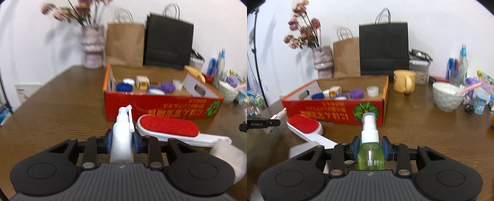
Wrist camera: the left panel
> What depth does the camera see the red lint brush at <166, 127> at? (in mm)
195 mm.
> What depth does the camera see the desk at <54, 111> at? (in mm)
259 mm.
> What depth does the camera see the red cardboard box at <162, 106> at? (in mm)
228 mm.
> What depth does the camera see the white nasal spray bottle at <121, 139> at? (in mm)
124 mm.
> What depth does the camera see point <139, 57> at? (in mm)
574 mm.
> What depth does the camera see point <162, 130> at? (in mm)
189 mm.
